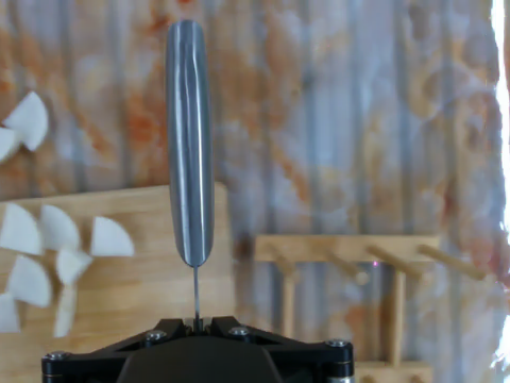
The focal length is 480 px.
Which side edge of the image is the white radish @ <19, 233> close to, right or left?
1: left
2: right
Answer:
1
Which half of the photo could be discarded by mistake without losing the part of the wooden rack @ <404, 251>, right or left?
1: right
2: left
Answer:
2
